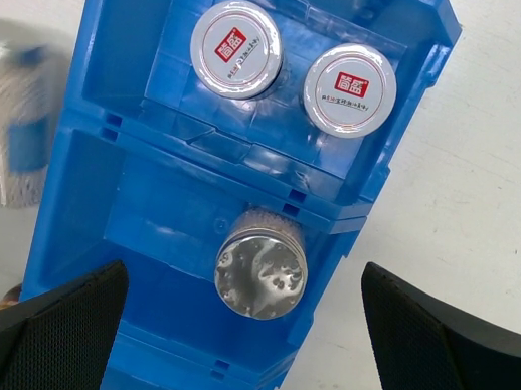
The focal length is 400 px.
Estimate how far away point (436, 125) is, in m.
0.353
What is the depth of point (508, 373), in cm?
6.1
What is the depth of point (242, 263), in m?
0.241
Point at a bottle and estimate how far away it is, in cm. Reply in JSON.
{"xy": [350, 83], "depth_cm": 25.8}
